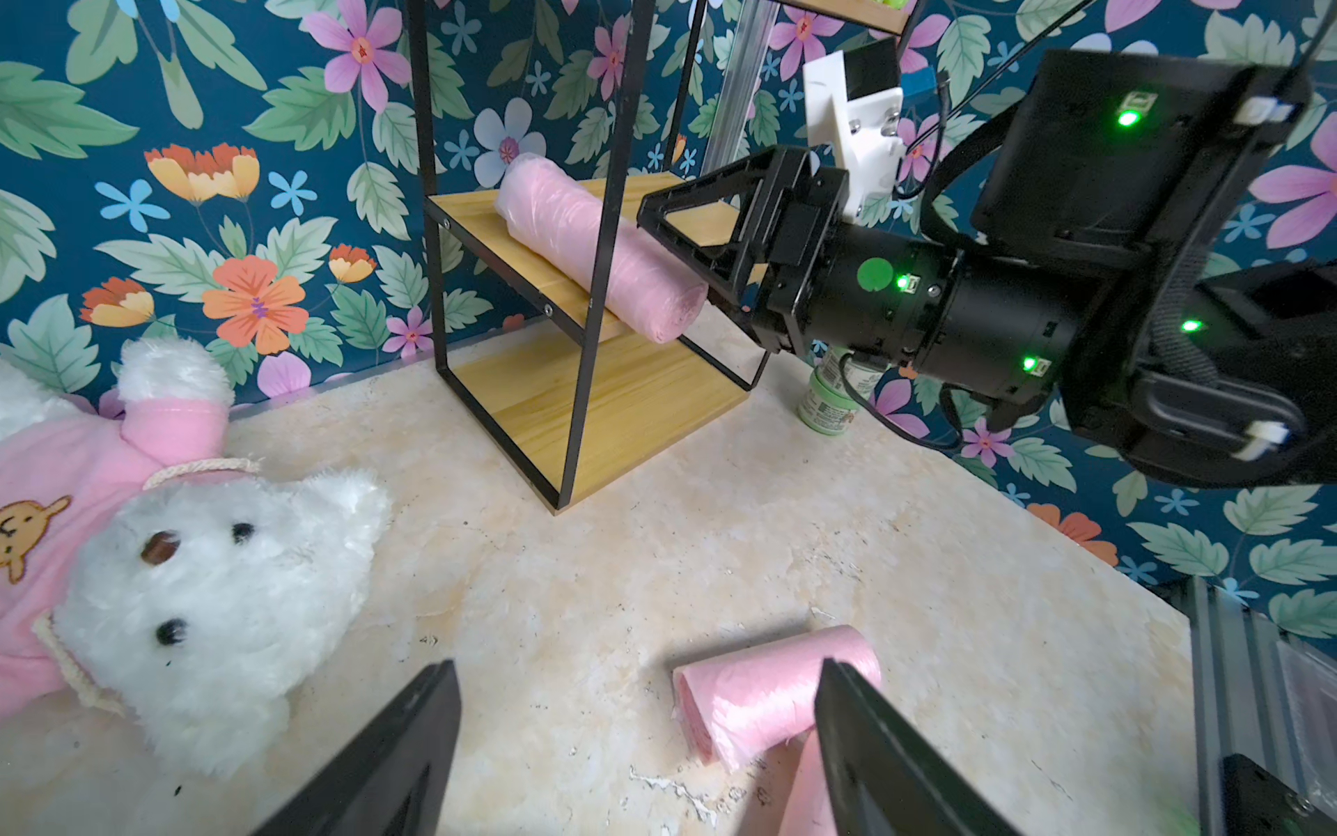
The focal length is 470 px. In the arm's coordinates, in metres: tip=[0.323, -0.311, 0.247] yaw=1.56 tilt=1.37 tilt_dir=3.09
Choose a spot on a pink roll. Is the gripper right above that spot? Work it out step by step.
Pink roll: at (745, 694)
Where the gripper would land: below the image
Error right in the image ~ 0.098 m
Error up in the image ~ 0.083 m
Image right, in the arm's axes = (cos(yaw), sin(yaw)) = (cos(1.56), sin(1.56)) = (0.011, 1.000)
Image up, in the arm's axes = (-sin(yaw), cos(yaw)) = (-1.000, 0.011)
Move = error right * image right + error up * image up = 0.098 * (0.011, 1.000) + 0.083 * (-1.000, 0.011) = (-0.082, 0.099) m
Target = tip + move = (0.323, -0.311) + (-0.082, 0.099) = (0.241, -0.212) m
Distance to move = sqrt((-0.082)**2 + 0.099**2) = 0.129 m
Lined up (within 0.02 m)? 0.129 >= 0.02, so no
